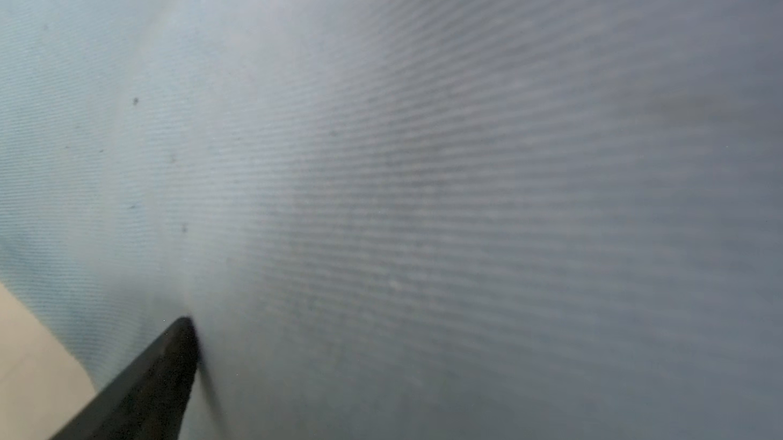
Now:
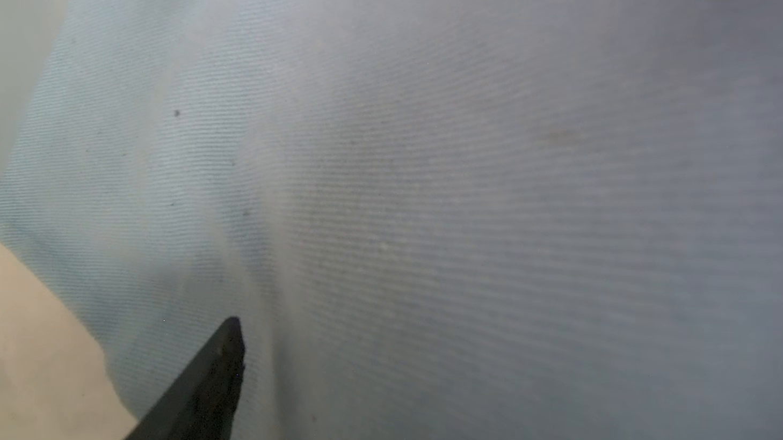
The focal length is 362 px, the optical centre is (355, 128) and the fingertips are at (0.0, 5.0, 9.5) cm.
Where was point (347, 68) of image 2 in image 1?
[315, 29]
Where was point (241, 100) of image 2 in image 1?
[193, 82]
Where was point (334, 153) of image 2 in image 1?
[312, 150]
